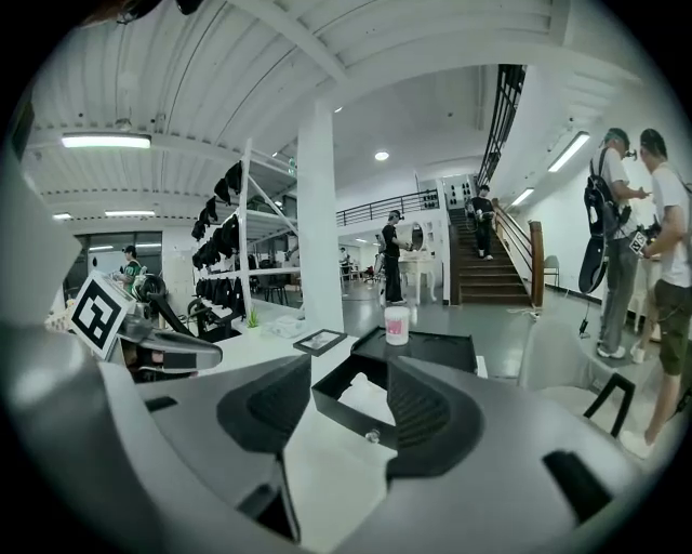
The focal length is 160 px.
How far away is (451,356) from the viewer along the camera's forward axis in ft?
0.879

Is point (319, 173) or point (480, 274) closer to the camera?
point (319, 173)

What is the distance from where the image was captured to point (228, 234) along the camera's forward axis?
0.889 m

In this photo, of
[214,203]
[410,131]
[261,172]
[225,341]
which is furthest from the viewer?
[410,131]

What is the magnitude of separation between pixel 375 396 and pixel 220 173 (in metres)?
3.551

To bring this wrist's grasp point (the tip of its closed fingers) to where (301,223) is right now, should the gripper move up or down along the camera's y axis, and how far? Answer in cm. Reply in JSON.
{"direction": "up", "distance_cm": 49.4}

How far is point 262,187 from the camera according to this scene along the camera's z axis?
140.8cm

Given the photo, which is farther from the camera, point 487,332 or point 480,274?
point 480,274

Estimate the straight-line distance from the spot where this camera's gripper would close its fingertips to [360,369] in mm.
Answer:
262

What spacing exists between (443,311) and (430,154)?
5.499m

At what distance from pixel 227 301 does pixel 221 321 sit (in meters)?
0.221

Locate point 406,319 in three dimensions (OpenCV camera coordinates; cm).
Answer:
(12.3, 9.2, 33.9)

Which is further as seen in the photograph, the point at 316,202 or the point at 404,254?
the point at 404,254

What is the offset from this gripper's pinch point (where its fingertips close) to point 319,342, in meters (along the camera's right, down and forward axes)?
(-0.091, 0.159, 0.401)

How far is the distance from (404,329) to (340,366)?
0.521 feet

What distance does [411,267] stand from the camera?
9.053ft

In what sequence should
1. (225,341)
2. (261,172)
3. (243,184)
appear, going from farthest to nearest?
(261,172)
(243,184)
(225,341)

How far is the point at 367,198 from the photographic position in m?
6.252

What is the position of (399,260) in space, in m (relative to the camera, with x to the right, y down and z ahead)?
(0.923, -0.322, 2.929)

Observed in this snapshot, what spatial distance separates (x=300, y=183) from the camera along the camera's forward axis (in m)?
1.232

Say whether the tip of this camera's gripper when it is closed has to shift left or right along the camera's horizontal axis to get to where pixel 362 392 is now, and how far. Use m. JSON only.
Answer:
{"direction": "right", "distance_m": 0.030}

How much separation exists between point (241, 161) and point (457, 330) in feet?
8.383

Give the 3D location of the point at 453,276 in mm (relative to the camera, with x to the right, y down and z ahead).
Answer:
(1659, -19, 2347)

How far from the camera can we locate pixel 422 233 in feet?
10.153

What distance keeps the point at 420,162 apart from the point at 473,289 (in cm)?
492.4

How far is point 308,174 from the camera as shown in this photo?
3.893 feet

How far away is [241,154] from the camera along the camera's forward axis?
6.345 ft
